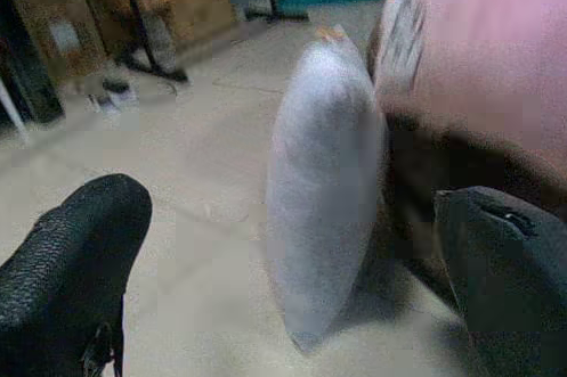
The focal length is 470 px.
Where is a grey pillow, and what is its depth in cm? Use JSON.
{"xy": [323, 190], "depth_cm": 54.6}
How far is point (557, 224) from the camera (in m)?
0.076
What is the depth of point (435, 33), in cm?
48.6
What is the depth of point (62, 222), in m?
0.073
